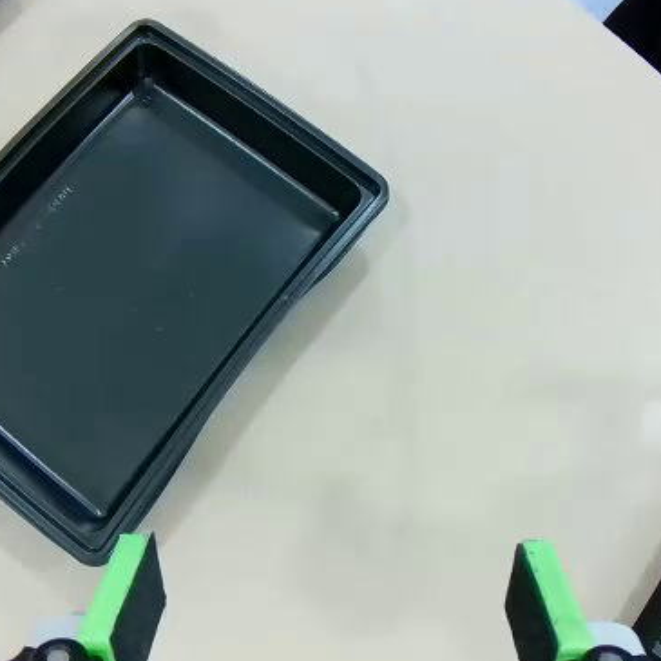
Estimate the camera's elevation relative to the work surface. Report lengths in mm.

265mm

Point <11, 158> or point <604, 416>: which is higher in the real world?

point <11, 158>

